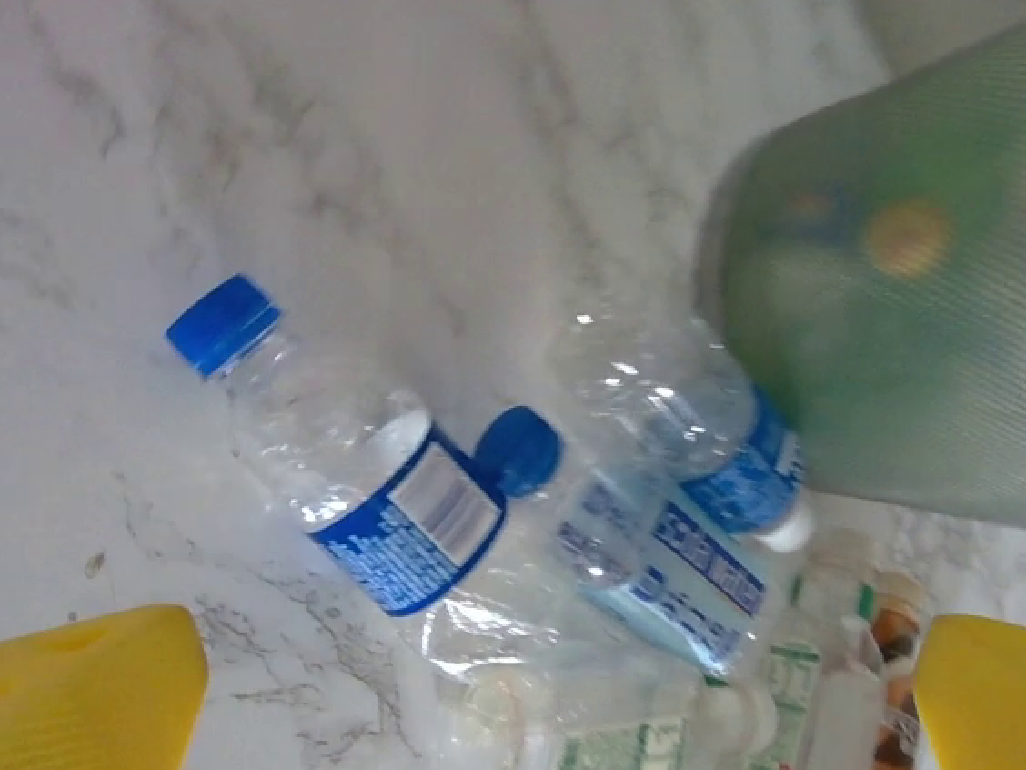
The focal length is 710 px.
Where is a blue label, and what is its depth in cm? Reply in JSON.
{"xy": [426, 526], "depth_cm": 21.8}
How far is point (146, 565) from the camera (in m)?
0.222
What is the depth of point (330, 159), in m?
0.253
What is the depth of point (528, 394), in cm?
30.7
